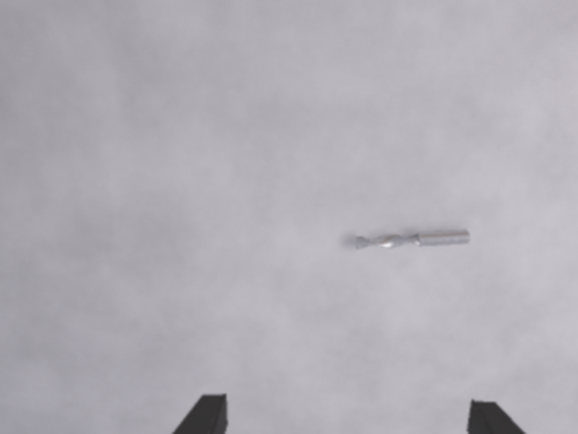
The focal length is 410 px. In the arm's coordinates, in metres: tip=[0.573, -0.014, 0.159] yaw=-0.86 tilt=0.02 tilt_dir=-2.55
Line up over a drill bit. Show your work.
Drill bit: at (418, 238)
Going straight down, the gripper lands at: (333, 218)
Error right in the image ≈ 0.061 m
Error up in the image ≈ -0.012 m
Image right, in the arm's axes = (cos(yaw), sin(yaw)) = (cos(-0.86), sin(-0.86)) = (0.652, -0.758)
Image up, in the arm's axes = (-sin(yaw), cos(yaw)) = (0.758, 0.652)
Move = error right * image right + error up * image up = 0.061 * (0.652, -0.758) + (-0.012) * (0.758, 0.652) = (0.031, -0.054) m
New position = tip + move = (0.573, -0.014) + (0.031, -0.054) = (0.604, -0.068) m
Distance to move = sqrt(0.031^2 + (-0.054)^2) = 0.062 m
Lined up already (within 0.02 m)? 0.062 >= 0.02, so no
